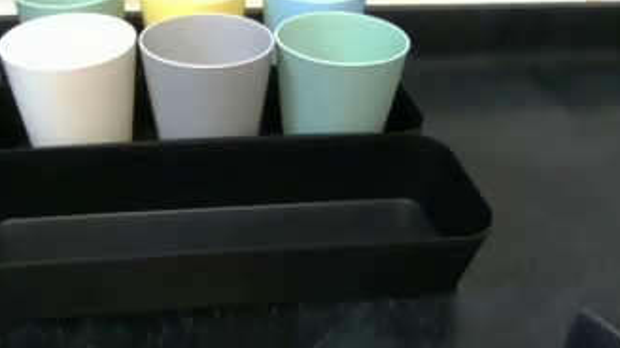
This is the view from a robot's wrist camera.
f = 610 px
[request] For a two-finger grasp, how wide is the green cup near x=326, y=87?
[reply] ~6.6 centimeters
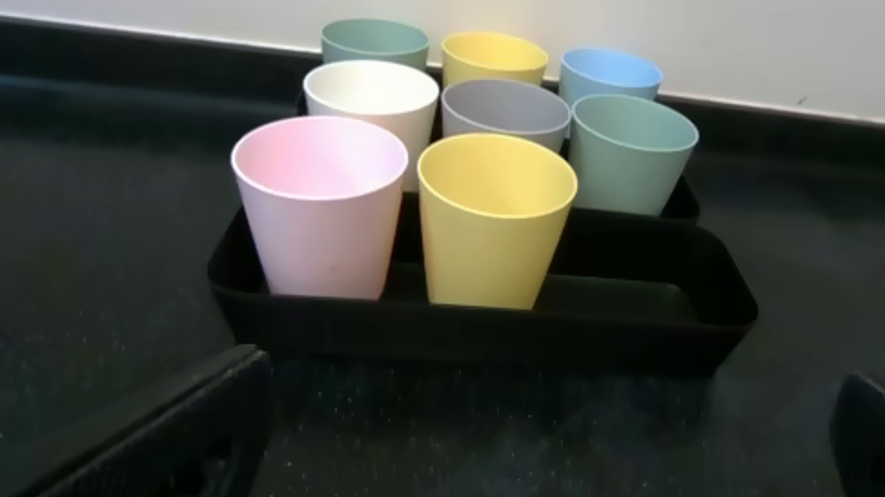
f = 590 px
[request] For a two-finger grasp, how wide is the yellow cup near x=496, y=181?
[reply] ~6.3 centimeters
